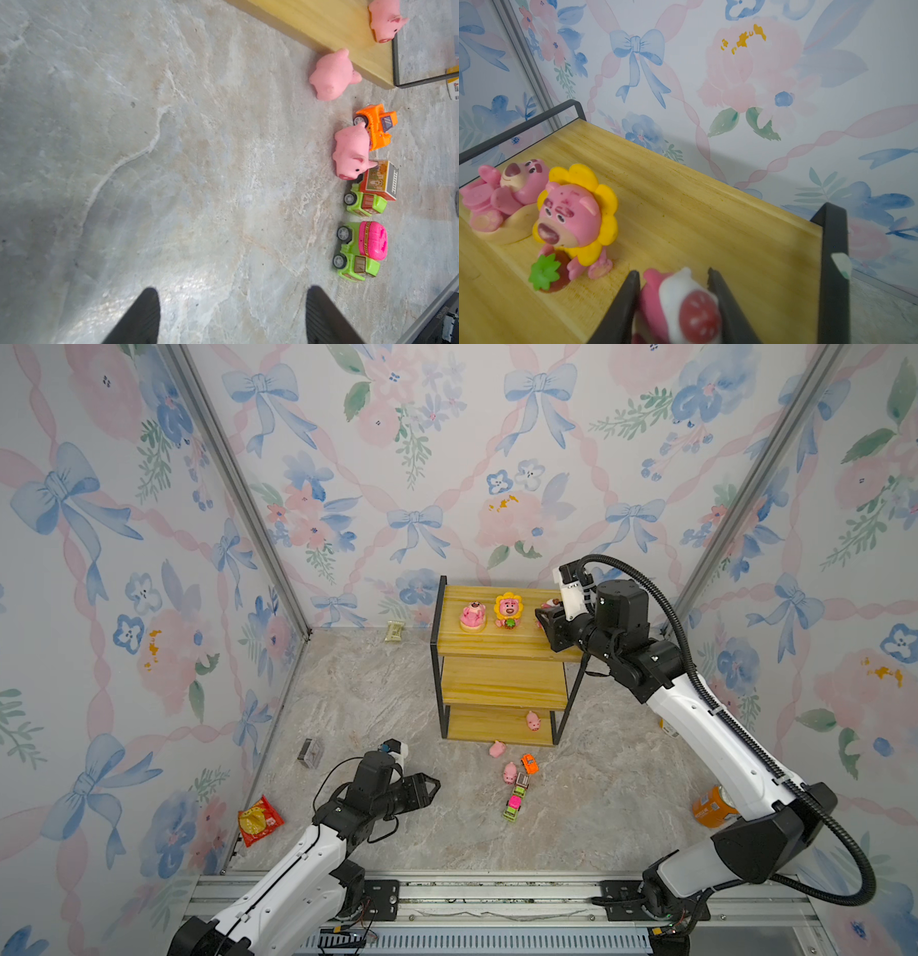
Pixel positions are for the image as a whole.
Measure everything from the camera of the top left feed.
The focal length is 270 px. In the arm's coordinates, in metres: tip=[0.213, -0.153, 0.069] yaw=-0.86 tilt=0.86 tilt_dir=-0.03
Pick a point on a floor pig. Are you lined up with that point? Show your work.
Floor pig: pixel (350, 153)
Going straight down, the gripper lands at: (157, 261)
Gap right in the picture ≈ 0.170 m
Gap up in the picture ≈ 0.062 m
Picture right, in the arm's axes = (cos(yaw), sin(yaw)) = (cos(-0.86), sin(-0.86)) = (0.652, -0.758)
Picture up, in the arm's axes = (-sin(yaw), cos(yaw)) = (0.758, 0.652)
Move = gap right · picture right + gap up · picture up = 0.170 · (0.652, -0.758) + 0.062 · (0.758, 0.652) = (0.158, -0.088) m
Goal = tip + move = (0.213, -0.153) + (0.158, -0.088) = (0.371, -0.241) m
Distance to move = √(0.158² + (-0.088)²) = 0.181 m
Lined up (within 0.02 m)? 0.181 ≥ 0.02, so no
